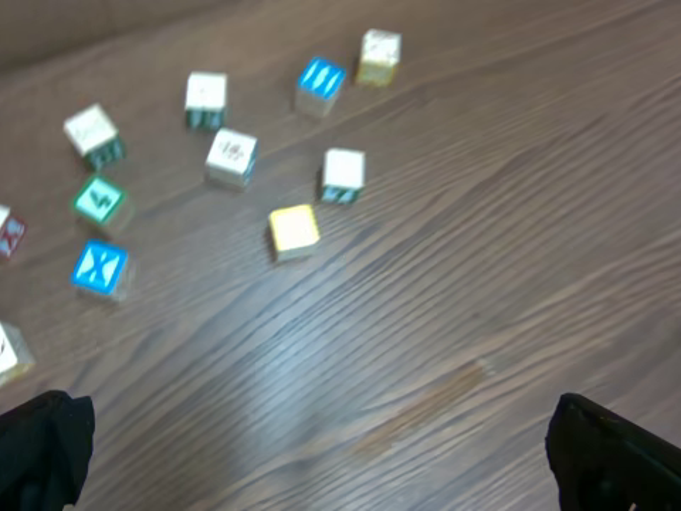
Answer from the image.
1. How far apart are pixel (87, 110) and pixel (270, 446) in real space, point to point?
30.8 cm
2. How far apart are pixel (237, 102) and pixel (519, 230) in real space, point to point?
27.0 cm
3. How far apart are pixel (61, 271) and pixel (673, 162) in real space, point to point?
55.4 cm
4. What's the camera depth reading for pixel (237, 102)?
39.9 cm
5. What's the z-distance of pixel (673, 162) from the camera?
46.7 cm
